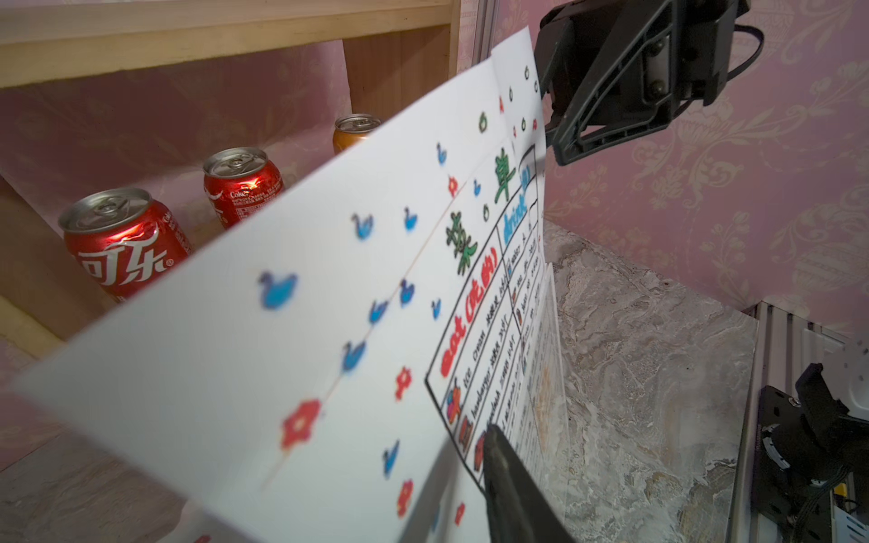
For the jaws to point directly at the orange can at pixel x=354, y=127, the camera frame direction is up.
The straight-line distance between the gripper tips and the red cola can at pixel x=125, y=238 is 259 millimetres.
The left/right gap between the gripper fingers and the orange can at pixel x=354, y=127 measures 85 millimetres left.
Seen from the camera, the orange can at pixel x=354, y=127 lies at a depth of 340 millimetres.
